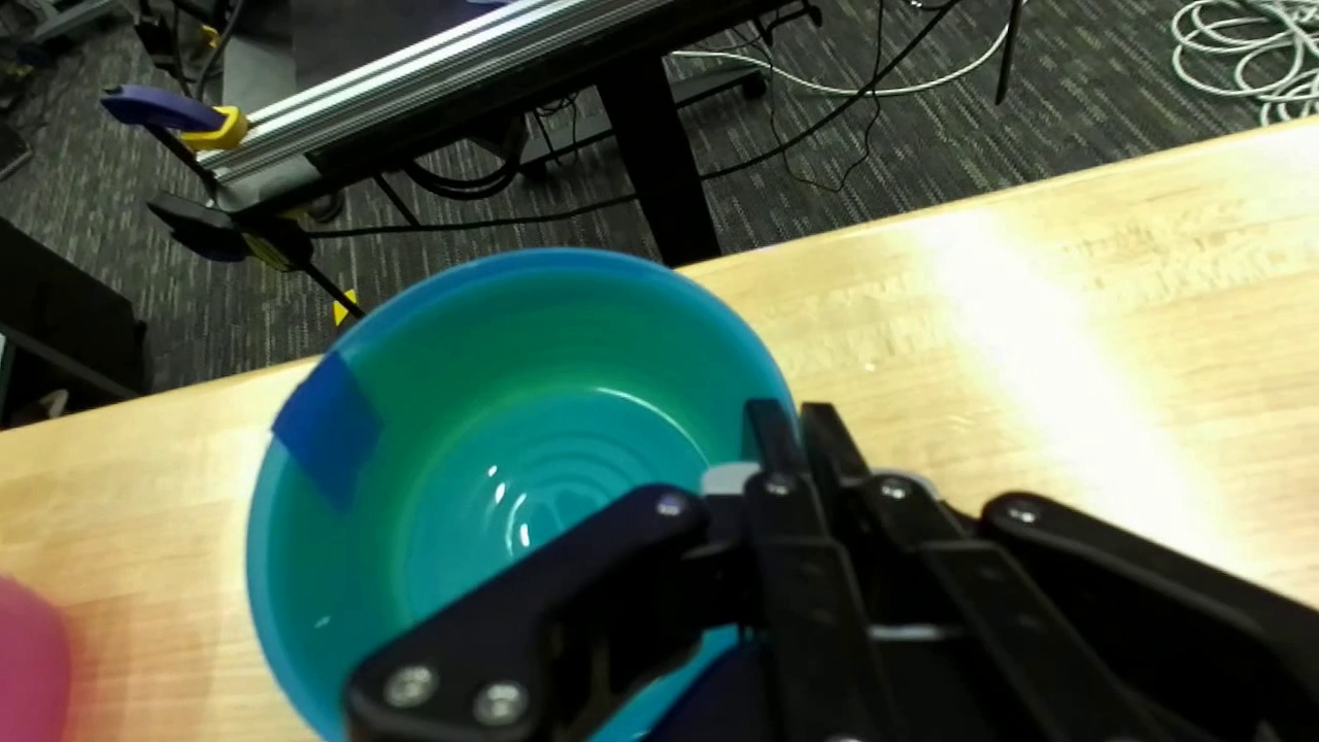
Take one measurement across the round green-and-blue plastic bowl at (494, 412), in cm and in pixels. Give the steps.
Real size ≈ 12.4 cm
Edges: (250, 600), (698, 286)
Apparent size = sqrt((698 - 250)^2 + (600 - 286)^2) = 547 px
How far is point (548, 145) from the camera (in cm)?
157.6
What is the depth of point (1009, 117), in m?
1.419
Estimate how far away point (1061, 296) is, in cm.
21.3
